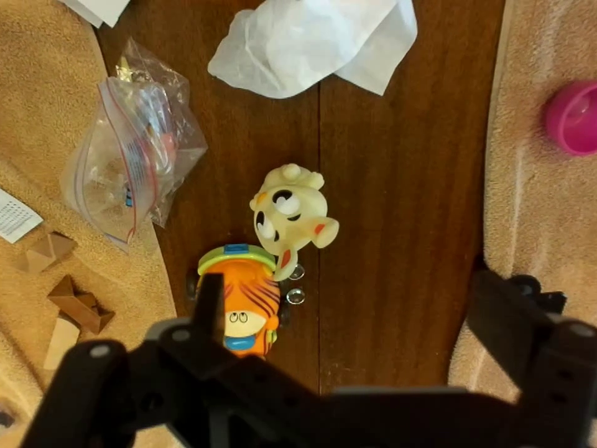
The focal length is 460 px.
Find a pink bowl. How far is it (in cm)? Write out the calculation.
Location: (587, 112)
Edges: (588, 81), (588, 154)
Apparent size = 154 - 81 = 73 px
Real size ≈ 6.0 cm
Depth = focal length · real size / apparent size = 460 · 6.0 / 73 = 37.8 cm
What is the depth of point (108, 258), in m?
0.430
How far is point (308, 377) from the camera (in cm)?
55.1
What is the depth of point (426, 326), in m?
0.517
